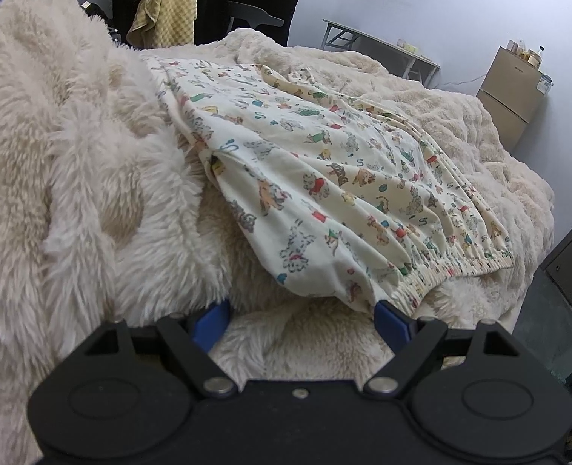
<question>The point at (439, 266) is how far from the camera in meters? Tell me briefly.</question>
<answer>About 0.236 m from the camera.</answer>
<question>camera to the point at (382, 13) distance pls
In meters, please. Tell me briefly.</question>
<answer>About 1.908 m.</answer>
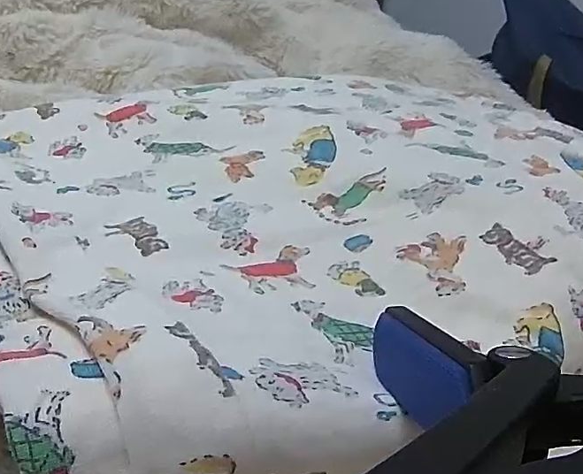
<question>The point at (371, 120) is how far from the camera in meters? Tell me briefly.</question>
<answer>About 0.257 m from the camera.</answer>
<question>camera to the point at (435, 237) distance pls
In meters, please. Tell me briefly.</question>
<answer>About 0.200 m.</answer>
